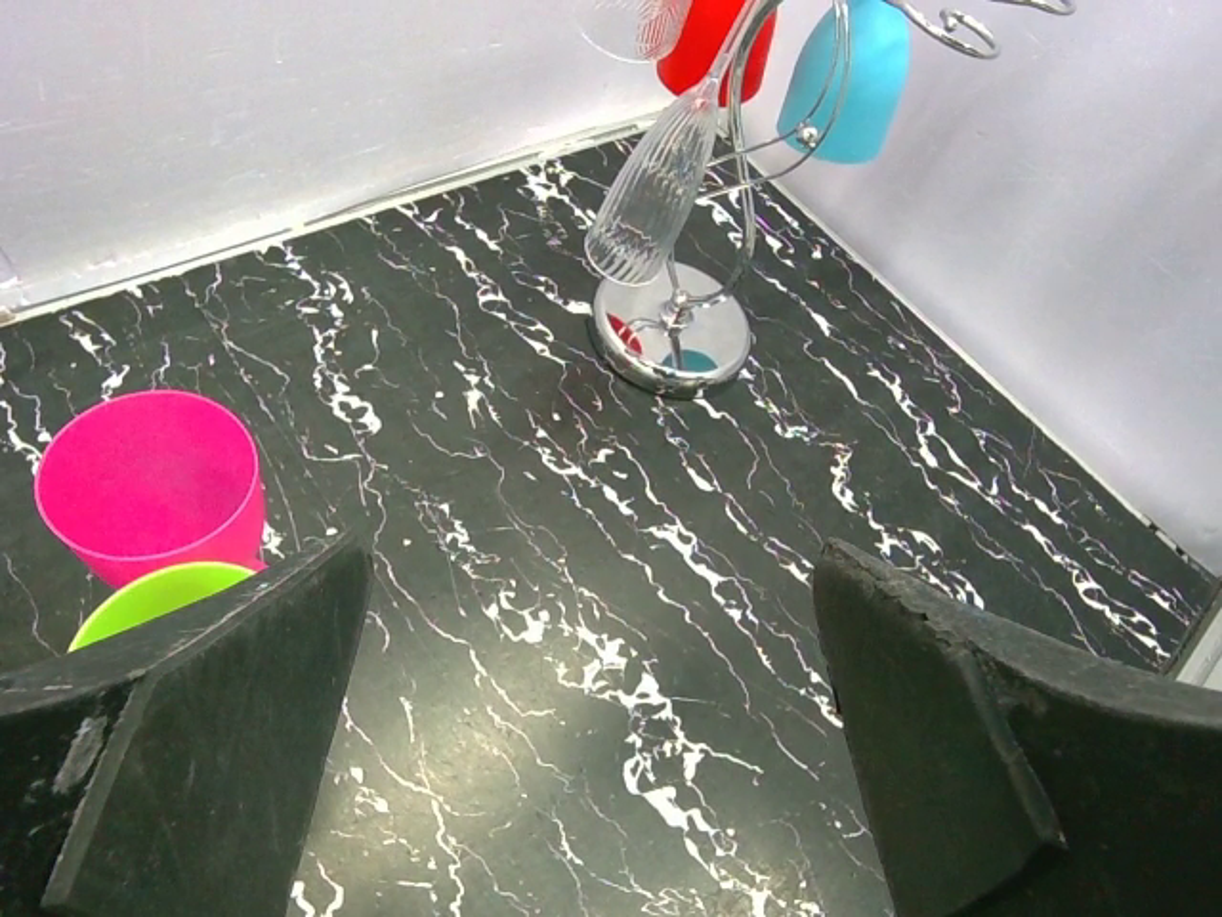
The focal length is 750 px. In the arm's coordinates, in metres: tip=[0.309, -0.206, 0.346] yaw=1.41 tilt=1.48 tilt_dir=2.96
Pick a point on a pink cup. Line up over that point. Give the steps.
Pink cup: pixel (153, 478)
Going straight down, the gripper lands at: (443, 826)
Error right in the picture: about -0.167 m
Error up in the picture: about 0.128 m
Picture right, in the arm's axes = (cos(yaw), sin(yaw)) = (cos(1.41), sin(1.41)) = (0.160, 0.987)
Picture up, in the arm's axes = (-sin(yaw), cos(yaw)) = (-0.987, 0.160)
Move = error right * picture right + error up * picture up = -0.167 * (0.160, 0.987) + 0.128 * (-0.987, 0.160) = (-0.153, -0.144) m
New position = tip + move = (0.309, -0.206) + (-0.153, -0.144) = (0.156, -0.350) m
Distance to move = sqrt((-0.153)^2 + (-0.144)^2) = 0.210 m
Lined up before the move (within 0.02 m)? 0.210 >= 0.02, so no
